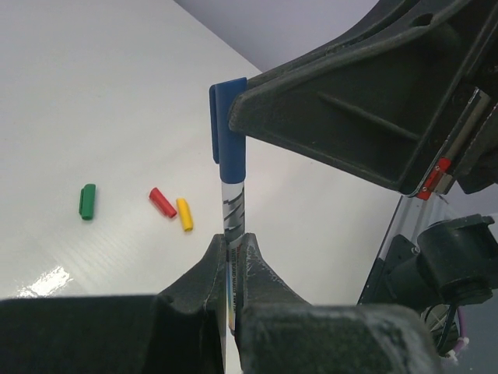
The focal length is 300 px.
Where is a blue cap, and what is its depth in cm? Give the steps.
Position in the image: (229, 143)
Endpoints: (227, 82), (227, 182)
Size in the image = 182 - 82 = 100 px
Real size ~ 4.0 cm
Depth = focal length * real size / size in the image = 300 * 4.0 / 100 = 12.0 cm
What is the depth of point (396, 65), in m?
0.119
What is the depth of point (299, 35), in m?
0.614
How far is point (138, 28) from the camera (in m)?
0.564
